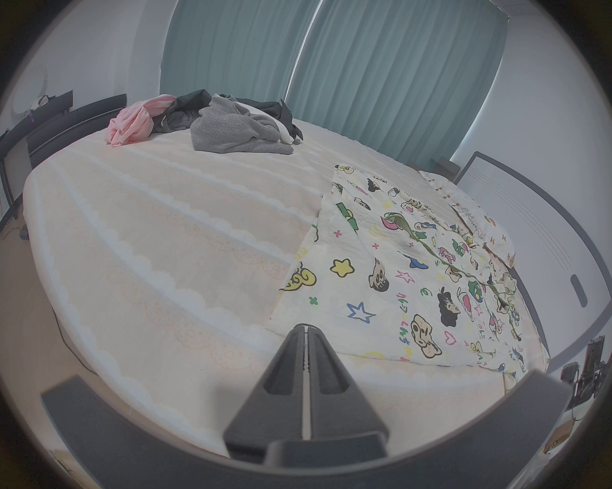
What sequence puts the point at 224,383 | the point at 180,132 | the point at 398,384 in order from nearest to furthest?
the point at 224,383 < the point at 398,384 < the point at 180,132

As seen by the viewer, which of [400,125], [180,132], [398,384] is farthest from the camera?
[400,125]

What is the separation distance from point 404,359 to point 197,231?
222 millimetres

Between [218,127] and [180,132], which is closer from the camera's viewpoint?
[218,127]

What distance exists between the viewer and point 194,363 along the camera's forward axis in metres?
0.076

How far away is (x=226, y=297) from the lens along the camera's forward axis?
4.42 inches

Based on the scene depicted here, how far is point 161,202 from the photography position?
0.152 metres

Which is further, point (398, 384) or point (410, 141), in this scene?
point (410, 141)

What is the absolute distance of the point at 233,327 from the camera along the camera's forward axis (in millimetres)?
100

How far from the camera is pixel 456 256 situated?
276mm

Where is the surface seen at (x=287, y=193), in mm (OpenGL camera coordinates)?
(-26, 76, -239)

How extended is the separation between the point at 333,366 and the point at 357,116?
1.634 meters

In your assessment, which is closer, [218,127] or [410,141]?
[218,127]

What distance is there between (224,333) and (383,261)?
182mm

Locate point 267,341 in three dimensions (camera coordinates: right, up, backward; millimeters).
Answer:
(-25, -65, -100)

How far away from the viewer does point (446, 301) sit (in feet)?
0.575

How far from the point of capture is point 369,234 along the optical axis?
217mm

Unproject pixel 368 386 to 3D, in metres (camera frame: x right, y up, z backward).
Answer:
(0.046, -0.103, -0.093)

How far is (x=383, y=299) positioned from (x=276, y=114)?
0.508m

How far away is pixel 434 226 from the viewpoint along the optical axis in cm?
28.9

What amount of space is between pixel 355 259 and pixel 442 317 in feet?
0.453

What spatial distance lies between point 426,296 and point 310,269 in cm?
15.3

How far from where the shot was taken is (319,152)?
0.471 m
